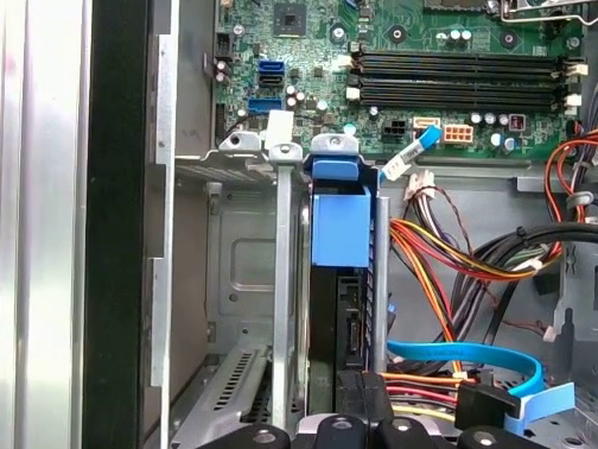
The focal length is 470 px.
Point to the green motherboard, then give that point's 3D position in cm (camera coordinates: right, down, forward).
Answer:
(422, 26), at (8.3, -13.2, 30.5)

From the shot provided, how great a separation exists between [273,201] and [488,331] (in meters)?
0.173

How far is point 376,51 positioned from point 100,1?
0.618 ft

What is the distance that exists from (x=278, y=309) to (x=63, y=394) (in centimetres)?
24.9

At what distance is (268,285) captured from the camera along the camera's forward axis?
1.082 ft

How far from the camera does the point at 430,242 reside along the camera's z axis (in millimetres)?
256

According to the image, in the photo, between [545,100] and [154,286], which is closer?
[154,286]

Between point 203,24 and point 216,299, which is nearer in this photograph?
point 203,24

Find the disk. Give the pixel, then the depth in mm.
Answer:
(339, 278), 177 mm

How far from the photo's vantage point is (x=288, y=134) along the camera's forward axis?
0.250 meters

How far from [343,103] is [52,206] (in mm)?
216

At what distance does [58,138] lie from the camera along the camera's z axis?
13.29 inches

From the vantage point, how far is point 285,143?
170 mm

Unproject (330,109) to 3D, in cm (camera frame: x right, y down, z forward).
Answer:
(2.1, -7.6, 30.9)

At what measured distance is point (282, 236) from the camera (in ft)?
0.580

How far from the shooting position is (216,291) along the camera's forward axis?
1.083 feet

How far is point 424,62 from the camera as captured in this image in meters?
0.301

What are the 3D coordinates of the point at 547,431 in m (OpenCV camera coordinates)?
(0.131, 0.110, 0.241)

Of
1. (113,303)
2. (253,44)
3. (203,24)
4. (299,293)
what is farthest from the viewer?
(253,44)
